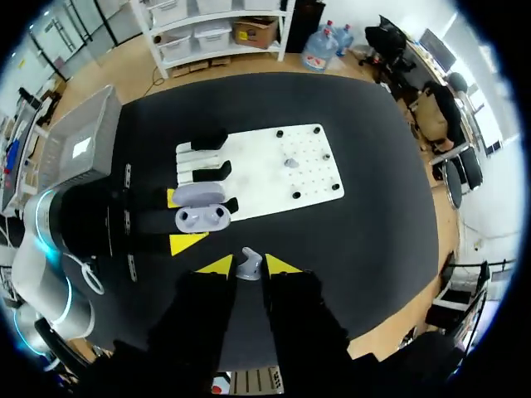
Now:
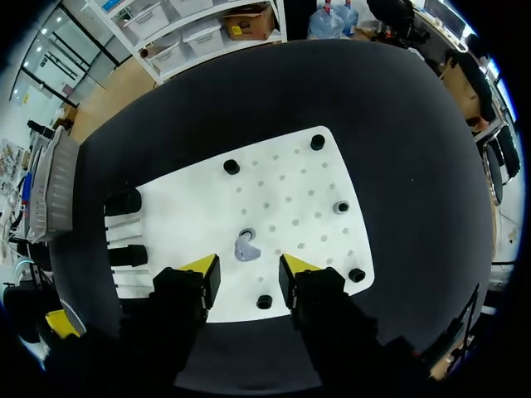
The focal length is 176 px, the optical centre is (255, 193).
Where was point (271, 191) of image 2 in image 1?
[297, 147]
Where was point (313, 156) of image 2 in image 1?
[314, 137]
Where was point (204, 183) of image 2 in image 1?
[264, 140]
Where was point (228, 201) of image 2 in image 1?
[277, 149]
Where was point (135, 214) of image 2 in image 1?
[214, 152]
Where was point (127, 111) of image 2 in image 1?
[188, 88]
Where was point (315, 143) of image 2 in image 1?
[316, 131]
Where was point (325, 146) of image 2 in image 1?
[320, 133]
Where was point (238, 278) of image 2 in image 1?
[282, 185]
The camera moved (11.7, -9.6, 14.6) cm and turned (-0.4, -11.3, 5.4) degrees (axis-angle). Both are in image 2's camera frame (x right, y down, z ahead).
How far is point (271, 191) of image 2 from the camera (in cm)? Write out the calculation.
Same point in image 1: (297, 147)
Lens distortion: small
Without the rotation = (297, 147) rotated by (0.4, 11.3, -5.4) degrees = (331, 137)
Parallax in x = 331 - 271 = 60 px
Pixels from centre = 331 - 255 = 76 px
Depth = (focal length * move right - pixels from centre * move ahead) / parallax = (176 * 11.7 - 76 * 14.6) / 60 = (2059.2 - 1109.6) / 60 = 949.6 / 60 = 15.8 cm
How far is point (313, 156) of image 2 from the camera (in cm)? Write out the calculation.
Same point in image 1: (314, 137)
Lens distortion: too large to triangulate
Estimated depth: about 14.8 cm
